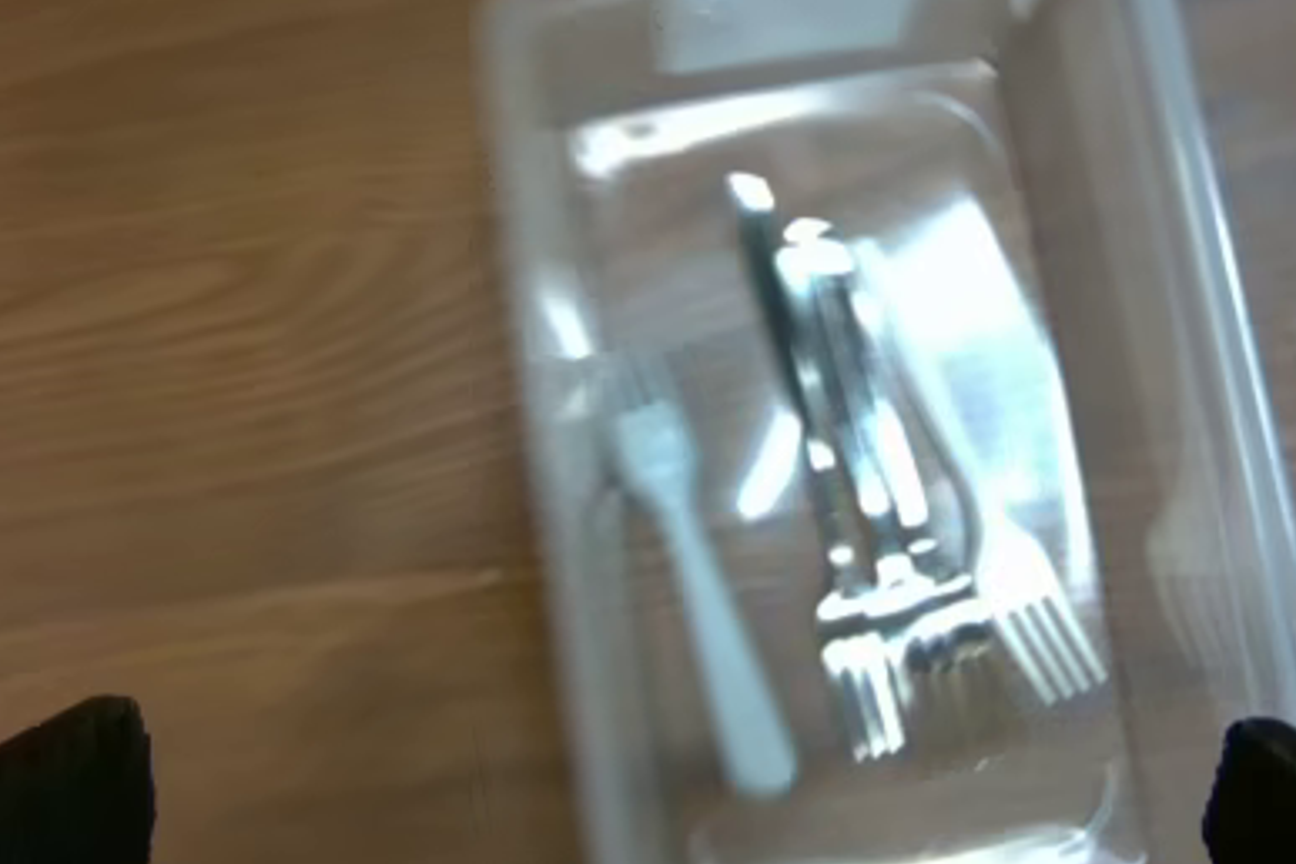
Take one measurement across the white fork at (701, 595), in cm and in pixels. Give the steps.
Physical span ~ 15.7 cm
Endpoints: (624, 359), (768, 795)
Span in the image = sqrt((768 - 624)**2 + (795 - 359)**2) = 459 px
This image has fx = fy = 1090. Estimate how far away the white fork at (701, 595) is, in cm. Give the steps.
Distance = focal length * physical span / span in the image = 1090 * 15.7 / 459 = 37.3 cm
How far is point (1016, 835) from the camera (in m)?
0.368
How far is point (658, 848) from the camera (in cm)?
37.1
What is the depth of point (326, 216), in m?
0.402
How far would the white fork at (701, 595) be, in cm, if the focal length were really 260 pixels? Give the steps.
Distance = focal length * physical span / span in the image = 260 * 15.7 / 459 = 8.9 cm
